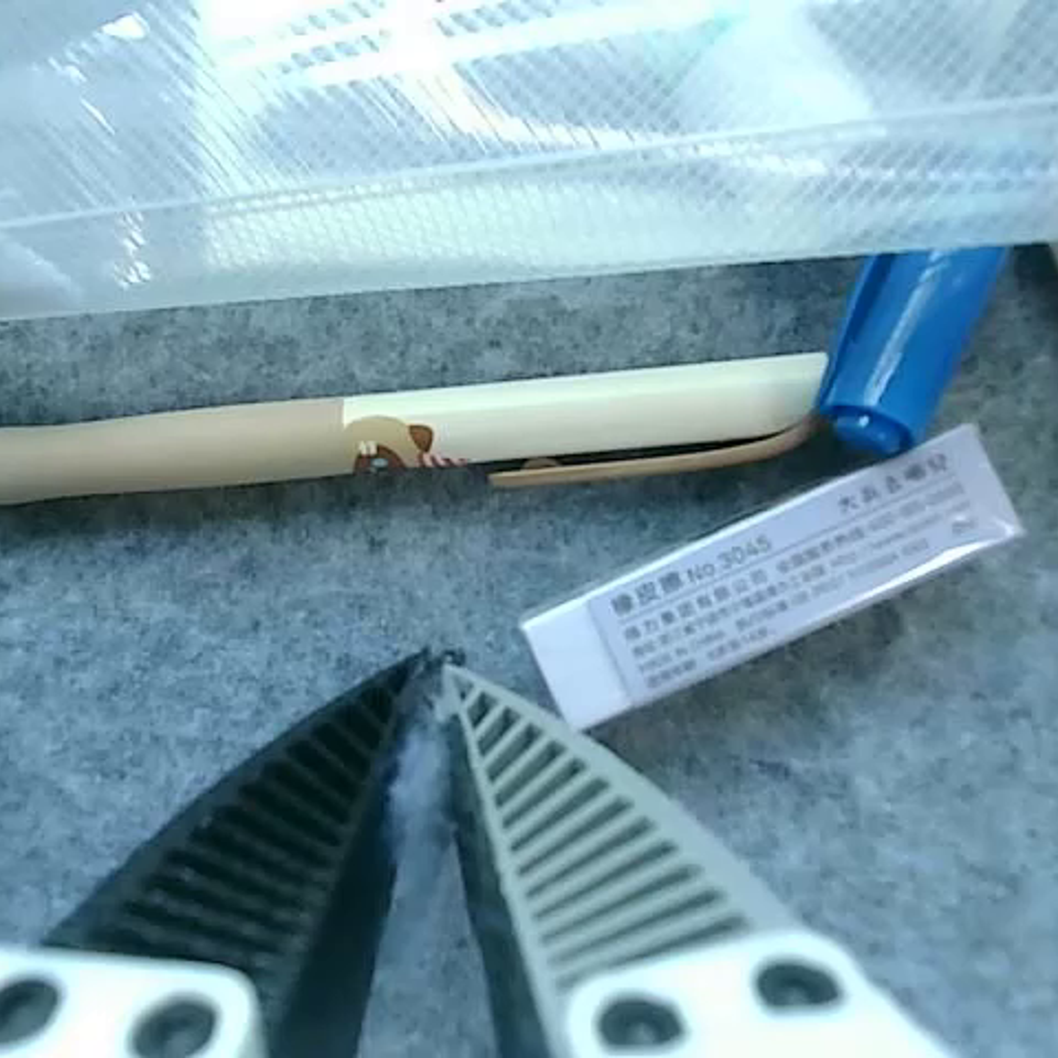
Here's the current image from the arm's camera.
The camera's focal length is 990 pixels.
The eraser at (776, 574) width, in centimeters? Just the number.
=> 1.6
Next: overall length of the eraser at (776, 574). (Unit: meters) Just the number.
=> 0.061
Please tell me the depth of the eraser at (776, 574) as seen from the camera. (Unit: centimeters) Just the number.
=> 12.3
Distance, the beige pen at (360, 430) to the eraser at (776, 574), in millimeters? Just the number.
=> 57
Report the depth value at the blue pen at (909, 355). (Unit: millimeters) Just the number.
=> 125
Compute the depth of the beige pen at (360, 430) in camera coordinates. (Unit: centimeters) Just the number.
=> 13.3
